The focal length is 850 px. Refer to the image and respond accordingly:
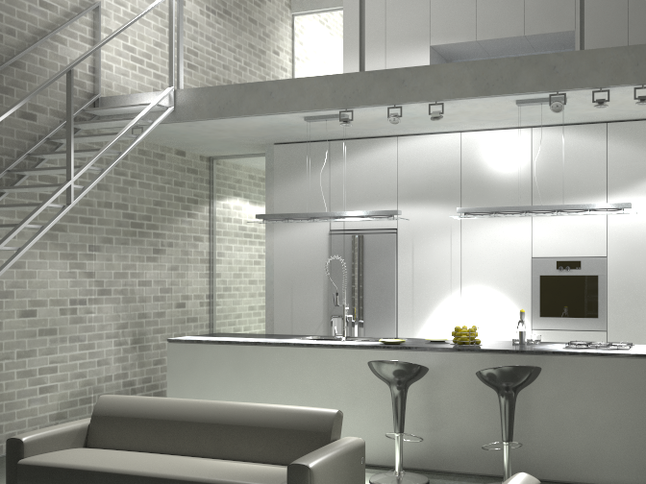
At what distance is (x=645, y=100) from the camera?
6.47m

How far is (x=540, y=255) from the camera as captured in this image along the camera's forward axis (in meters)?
8.19

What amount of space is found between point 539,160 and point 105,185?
169 inches

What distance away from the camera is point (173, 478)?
4.74 meters

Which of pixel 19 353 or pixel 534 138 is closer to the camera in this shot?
pixel 19 353

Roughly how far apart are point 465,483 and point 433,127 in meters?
3.63

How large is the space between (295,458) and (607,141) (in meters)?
4.66

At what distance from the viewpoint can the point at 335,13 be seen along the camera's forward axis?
12454mm

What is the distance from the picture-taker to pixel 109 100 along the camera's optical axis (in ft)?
27.7

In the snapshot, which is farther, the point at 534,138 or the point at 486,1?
the point at 486,1

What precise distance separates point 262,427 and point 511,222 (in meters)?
3.99

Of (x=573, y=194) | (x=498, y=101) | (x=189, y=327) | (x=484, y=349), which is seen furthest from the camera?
(x=189, y=327)

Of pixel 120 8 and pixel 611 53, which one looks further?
pixel 120 8

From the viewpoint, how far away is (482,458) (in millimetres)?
6441

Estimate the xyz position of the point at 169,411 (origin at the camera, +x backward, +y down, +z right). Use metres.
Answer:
(-5.61, 1.12, -1.01)

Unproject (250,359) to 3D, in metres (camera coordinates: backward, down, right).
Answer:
(-7.27, 1.01, -0.62)

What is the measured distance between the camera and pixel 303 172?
9240 mm

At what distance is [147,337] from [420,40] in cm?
511

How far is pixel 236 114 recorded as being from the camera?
788cm

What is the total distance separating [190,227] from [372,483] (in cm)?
474

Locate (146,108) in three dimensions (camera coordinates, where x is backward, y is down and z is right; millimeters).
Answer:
(-7773, -1195, -1586)

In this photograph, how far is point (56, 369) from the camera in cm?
790

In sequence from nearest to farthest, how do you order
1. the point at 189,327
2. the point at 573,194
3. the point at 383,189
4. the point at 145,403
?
the point at 145,403 < the point at 573,194 < the point at 383,189 < the point at 189,327
